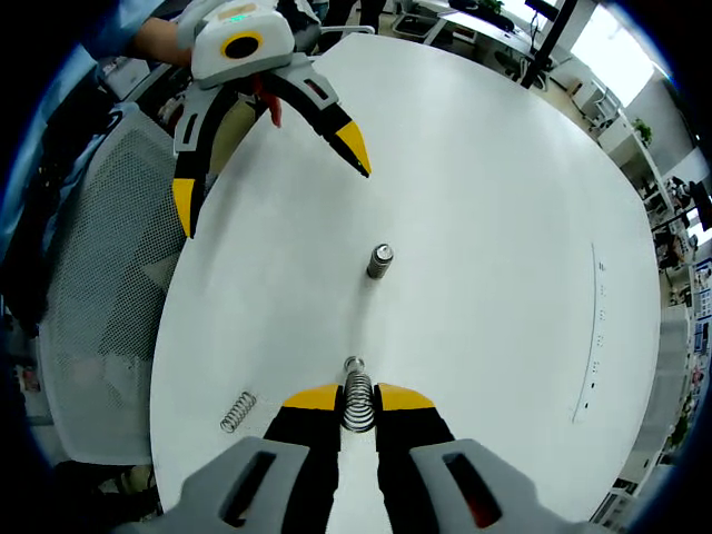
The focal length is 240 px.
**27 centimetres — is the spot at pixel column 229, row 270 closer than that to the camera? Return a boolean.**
True

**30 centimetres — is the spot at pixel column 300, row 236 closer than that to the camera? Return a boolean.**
True

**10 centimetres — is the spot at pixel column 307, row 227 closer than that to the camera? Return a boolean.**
False

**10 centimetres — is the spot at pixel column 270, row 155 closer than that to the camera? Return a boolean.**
False

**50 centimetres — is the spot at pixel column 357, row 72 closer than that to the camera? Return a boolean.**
True

